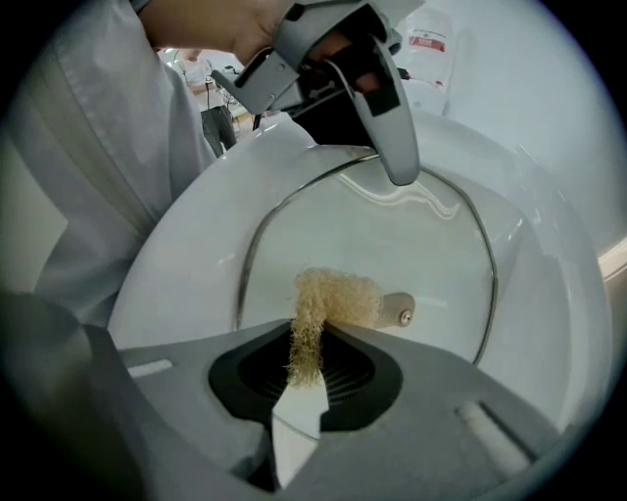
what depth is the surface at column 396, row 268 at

Approximately 16.9 cm.

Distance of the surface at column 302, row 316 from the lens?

Approximately 9.6 cm.

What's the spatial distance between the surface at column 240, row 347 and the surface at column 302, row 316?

Approximately 4.6 cm.

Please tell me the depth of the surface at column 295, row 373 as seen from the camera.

Approximately 7.6 cm.

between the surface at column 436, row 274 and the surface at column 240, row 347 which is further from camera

The surface at column 436, row 274.

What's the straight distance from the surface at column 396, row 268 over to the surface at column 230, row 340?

Approximately 18.2 cm.

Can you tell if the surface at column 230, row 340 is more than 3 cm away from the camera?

Yep.

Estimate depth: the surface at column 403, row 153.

Approximately 8.1 cm.

